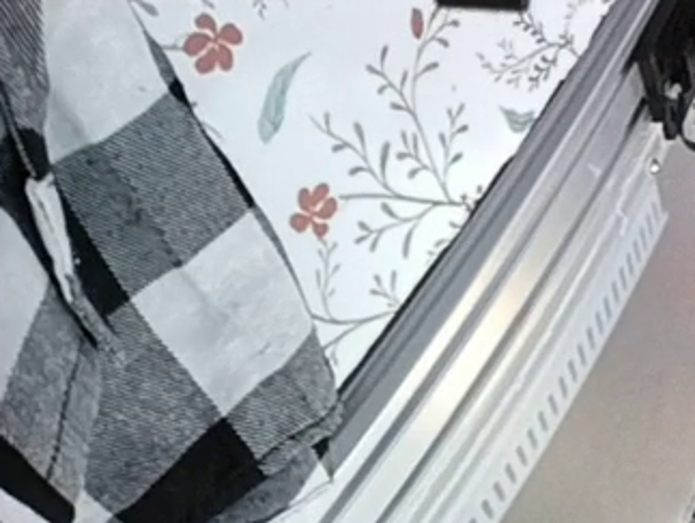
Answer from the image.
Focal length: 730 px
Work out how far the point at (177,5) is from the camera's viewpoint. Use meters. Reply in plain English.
The depth is 0.184 m.
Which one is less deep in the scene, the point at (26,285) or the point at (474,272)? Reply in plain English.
The point at (26,285) is nearer.
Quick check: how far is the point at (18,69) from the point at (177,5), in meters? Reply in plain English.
About 0.065 m, straight-line.
